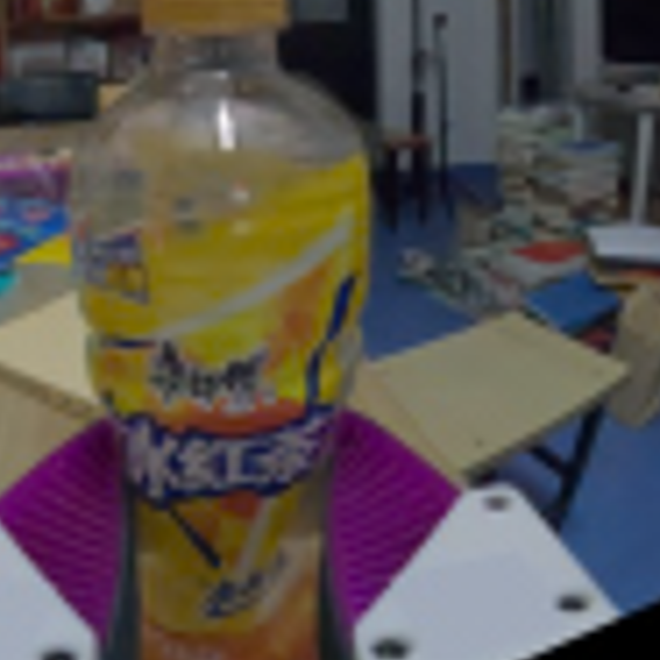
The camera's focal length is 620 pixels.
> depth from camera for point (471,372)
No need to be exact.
I'd estimate 0.98 m.
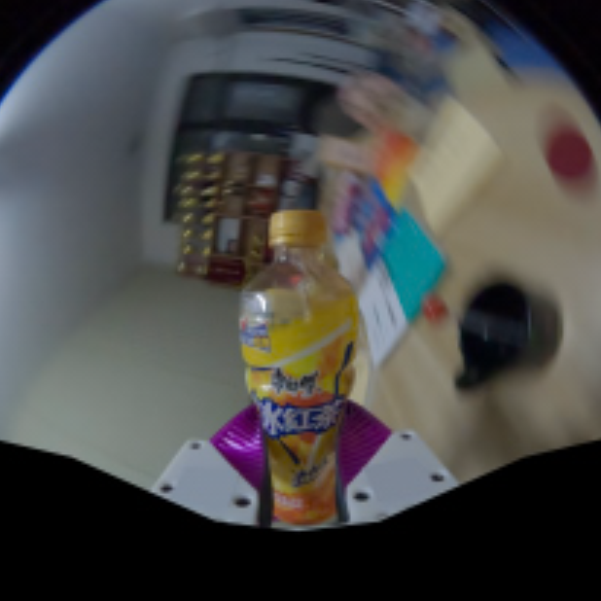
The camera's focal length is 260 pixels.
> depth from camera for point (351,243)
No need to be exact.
I'd estimate 0.75 m.
